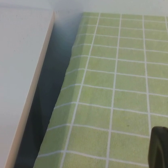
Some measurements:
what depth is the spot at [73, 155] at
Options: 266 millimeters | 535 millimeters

266 millimeters

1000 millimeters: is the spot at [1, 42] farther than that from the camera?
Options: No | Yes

No

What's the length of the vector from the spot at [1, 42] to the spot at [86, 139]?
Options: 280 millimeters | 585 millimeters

280 millimeters

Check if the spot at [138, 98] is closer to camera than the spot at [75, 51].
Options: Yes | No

Yes

